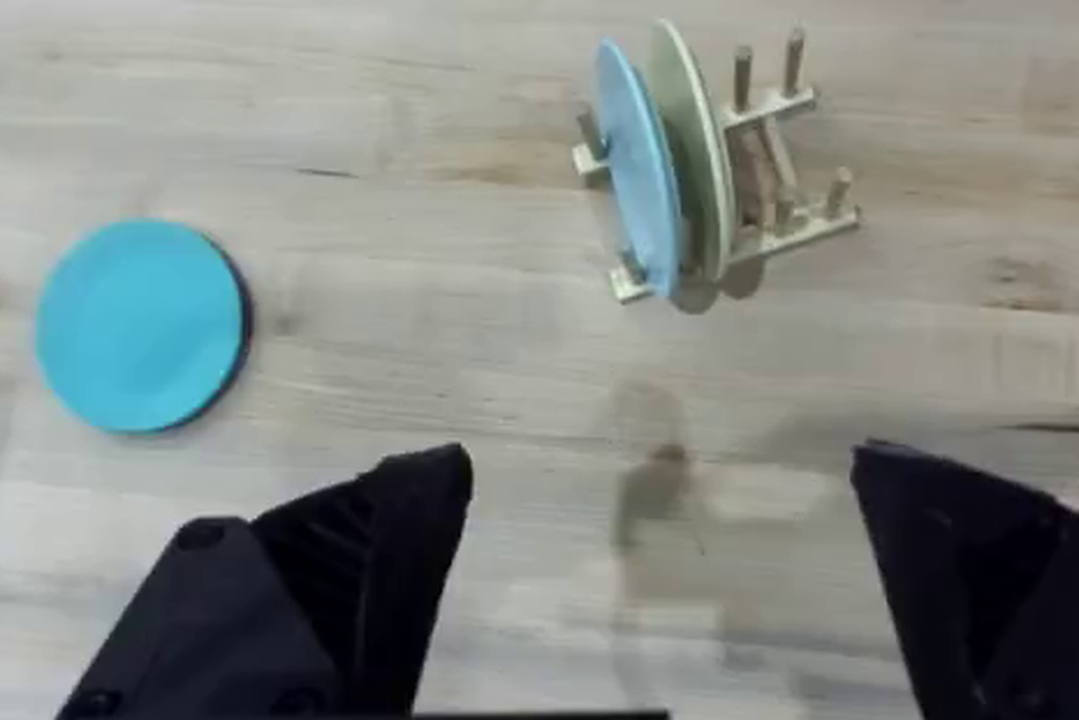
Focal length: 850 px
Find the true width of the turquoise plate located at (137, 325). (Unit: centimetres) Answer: 12.1 cm
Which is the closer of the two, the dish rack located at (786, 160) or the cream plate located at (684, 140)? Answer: The cream plate
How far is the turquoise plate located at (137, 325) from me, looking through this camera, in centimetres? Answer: 45.6 cm
